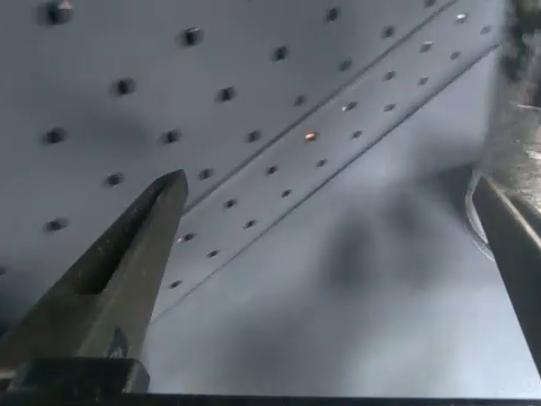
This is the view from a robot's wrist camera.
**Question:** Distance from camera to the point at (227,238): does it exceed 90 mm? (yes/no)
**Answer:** Yes

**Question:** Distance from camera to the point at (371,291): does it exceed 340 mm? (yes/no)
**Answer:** No

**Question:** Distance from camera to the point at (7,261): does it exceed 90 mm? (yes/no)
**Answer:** Yes

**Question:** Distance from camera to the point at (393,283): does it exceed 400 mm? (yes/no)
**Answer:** No

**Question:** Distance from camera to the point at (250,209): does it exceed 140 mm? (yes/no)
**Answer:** Yes

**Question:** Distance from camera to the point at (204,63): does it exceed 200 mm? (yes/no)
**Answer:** No

